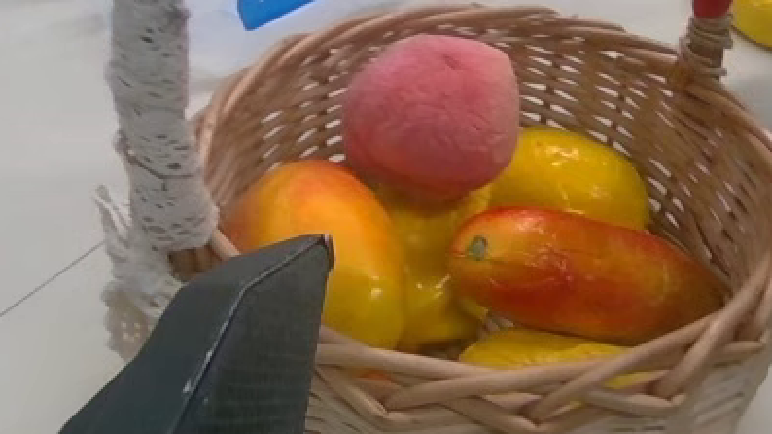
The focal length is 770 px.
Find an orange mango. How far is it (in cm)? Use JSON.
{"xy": [553, 271], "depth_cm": 24.2}
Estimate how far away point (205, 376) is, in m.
0.064
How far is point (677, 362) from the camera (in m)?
0.172
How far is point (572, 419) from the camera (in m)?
0.168
